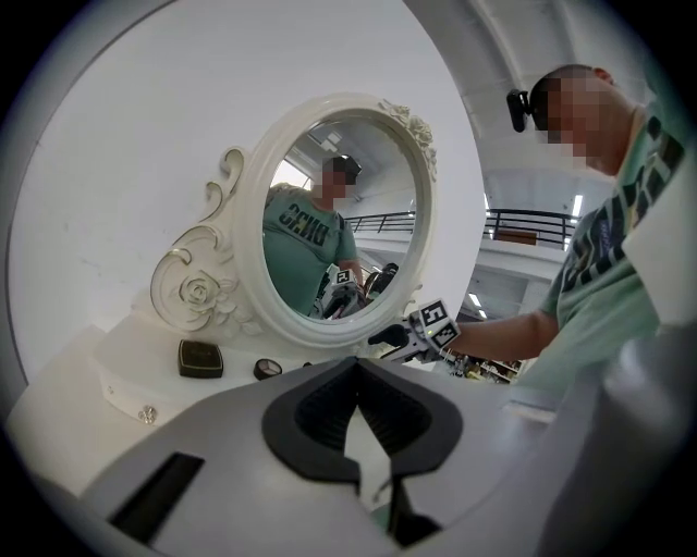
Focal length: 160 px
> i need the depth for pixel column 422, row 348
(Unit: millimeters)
313
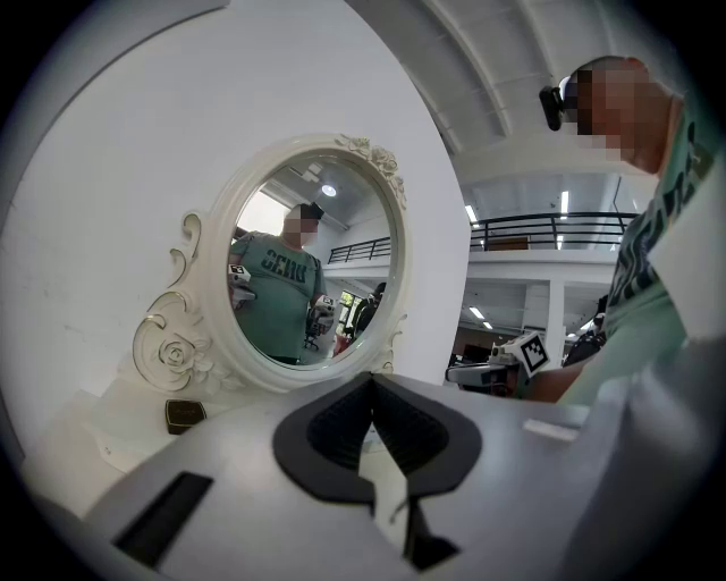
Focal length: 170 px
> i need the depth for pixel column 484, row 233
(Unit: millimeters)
3017
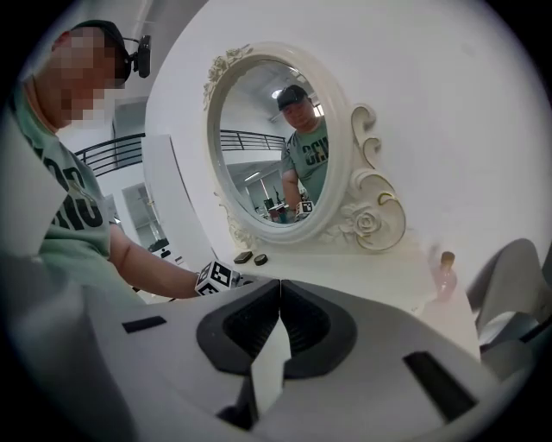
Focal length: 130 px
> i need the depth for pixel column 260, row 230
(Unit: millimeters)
474
